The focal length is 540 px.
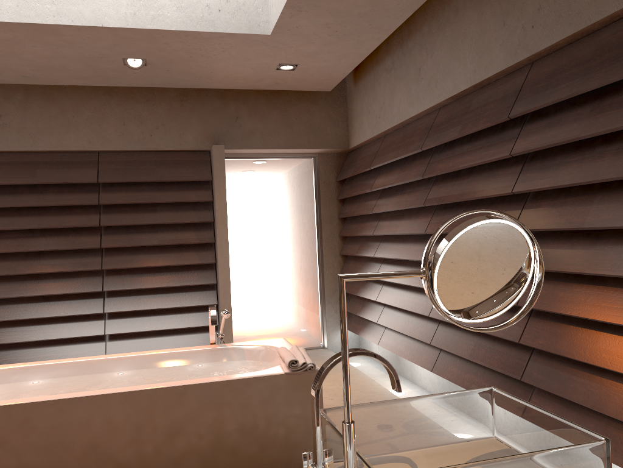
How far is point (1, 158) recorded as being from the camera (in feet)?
15.1

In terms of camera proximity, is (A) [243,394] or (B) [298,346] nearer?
(A) [243,394]

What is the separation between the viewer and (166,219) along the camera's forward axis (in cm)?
484

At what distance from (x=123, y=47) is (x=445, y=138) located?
2.24 meters

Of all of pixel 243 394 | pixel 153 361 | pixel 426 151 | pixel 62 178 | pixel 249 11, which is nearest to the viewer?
pixel 243 394

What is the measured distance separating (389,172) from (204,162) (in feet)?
5.75

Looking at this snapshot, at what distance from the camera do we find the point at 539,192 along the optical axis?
8.77ft

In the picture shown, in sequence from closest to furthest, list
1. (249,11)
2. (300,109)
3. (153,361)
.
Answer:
(153,361) < (249,11) < (300,109)

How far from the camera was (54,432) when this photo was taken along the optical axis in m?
2.37

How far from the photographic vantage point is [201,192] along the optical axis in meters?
4.95

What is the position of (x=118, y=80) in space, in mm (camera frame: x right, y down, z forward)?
(-1571, -1254, 4403)

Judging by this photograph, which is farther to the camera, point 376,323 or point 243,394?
point 376,323

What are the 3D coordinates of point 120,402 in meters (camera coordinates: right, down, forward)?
(-0.86, 0.76, 2.44)

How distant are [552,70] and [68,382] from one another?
2.97 metres

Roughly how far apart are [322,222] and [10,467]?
368 cm

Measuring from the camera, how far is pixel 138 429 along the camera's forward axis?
246 centimetres

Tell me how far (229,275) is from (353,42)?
222cm

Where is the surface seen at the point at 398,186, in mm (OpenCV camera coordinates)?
(694, -377, 4319)

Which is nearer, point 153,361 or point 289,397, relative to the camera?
point 289,397

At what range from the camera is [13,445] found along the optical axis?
2328 mm

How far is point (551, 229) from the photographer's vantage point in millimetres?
2459

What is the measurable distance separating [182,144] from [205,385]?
9.62 feet

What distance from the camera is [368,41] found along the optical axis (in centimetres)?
378
